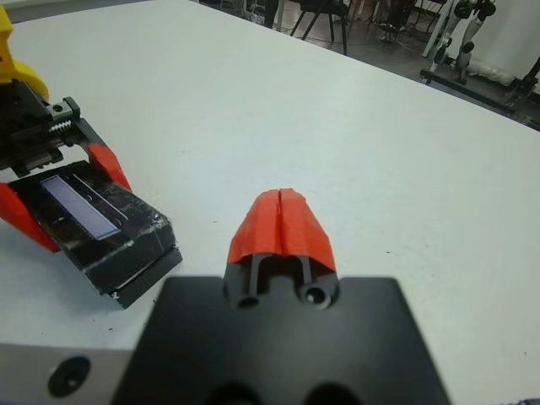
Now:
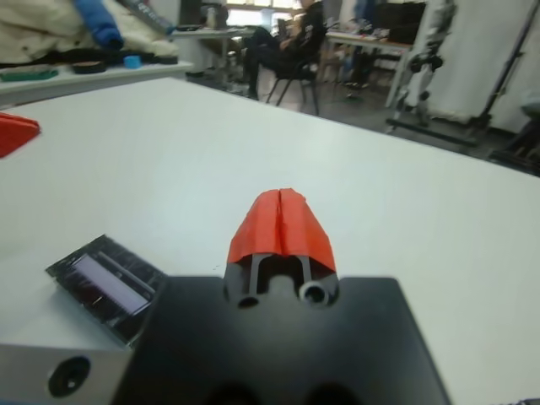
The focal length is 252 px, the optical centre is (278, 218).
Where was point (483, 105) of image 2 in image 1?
[529, 67]
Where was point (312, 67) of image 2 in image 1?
[345, 1]
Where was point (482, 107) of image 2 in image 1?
[528, 69]
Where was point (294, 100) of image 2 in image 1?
[321, 38]
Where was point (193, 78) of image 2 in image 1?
[208, 4]
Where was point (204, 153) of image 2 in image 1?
[213, 90]
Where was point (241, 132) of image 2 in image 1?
[257, 70]
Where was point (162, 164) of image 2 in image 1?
[166, 99]
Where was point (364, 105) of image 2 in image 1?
[398, 51]
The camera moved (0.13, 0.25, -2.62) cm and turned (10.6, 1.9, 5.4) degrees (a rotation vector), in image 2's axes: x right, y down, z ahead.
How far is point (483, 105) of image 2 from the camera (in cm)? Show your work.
Same point in image 1: (529, 67)
Lens distortion: too large to triangulate
Estimated depth ≈ 230.7 cm
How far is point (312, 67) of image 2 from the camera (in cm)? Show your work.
Same point in image 1: (345, 1)
Lens distortion: small
Without the rotation = (345, 1) rotated by (-10.6, -1.9, -5.4) degrees = (312, 69)
Parallax in y = 69 - 67 = 2 px, too small to triangulate
Estimated depth ≈ 241.1 cm
